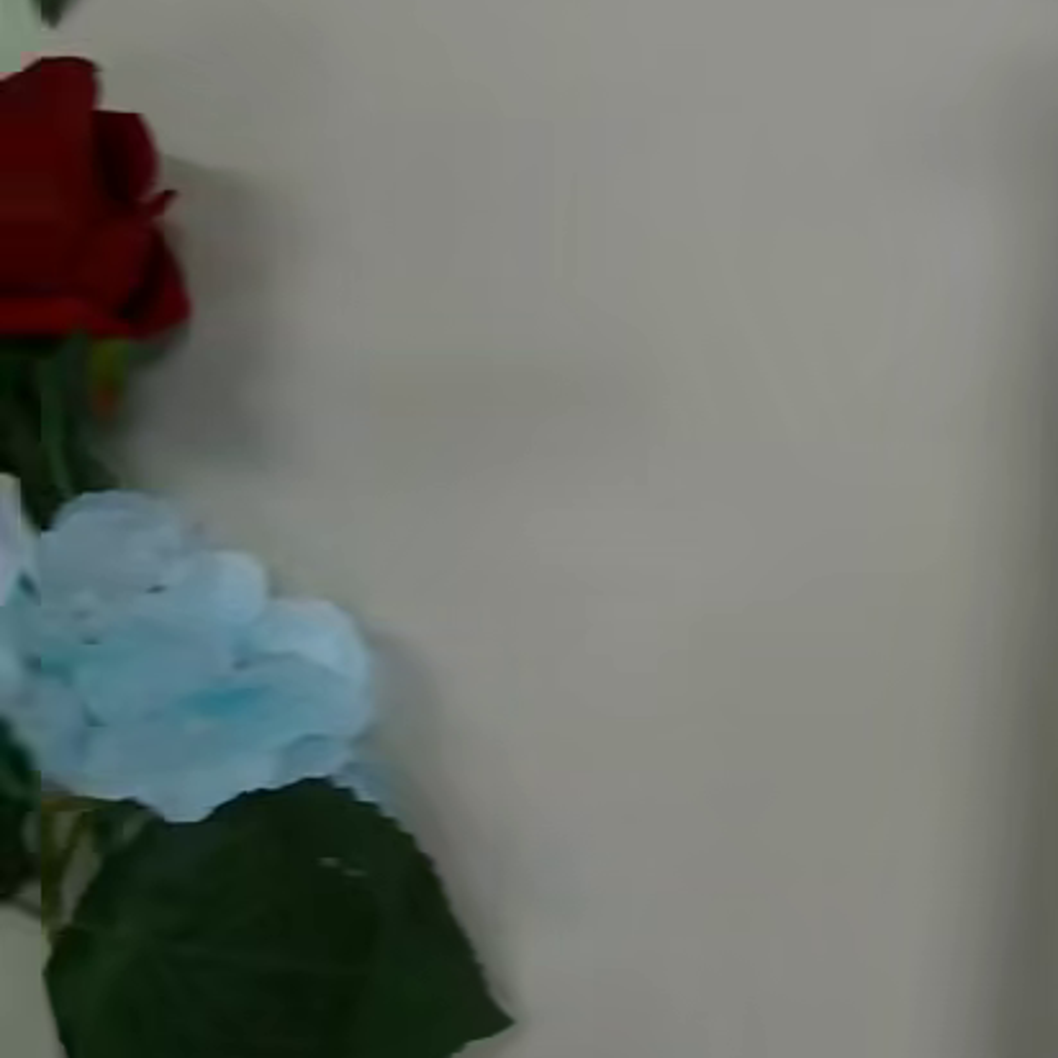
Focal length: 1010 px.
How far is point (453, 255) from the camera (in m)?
0.261
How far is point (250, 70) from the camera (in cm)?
27.6
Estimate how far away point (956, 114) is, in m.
0.227
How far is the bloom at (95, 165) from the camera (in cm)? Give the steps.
Physical size ≈ 6.6 cm
Edges: (95, 68), (95, 335)
Size in the image = 335 − 68 = 267 px
Distance from the camera = focal length × physical size / size in the image = 1010 × 6.6 / 267 = 25.0 cm
